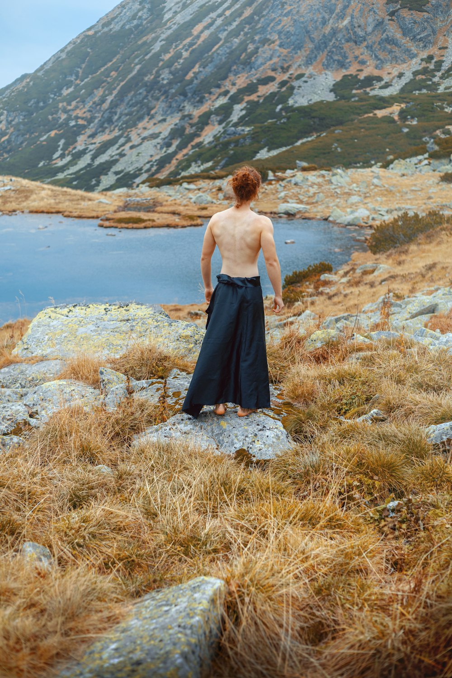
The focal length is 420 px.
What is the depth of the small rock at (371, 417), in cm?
372.7
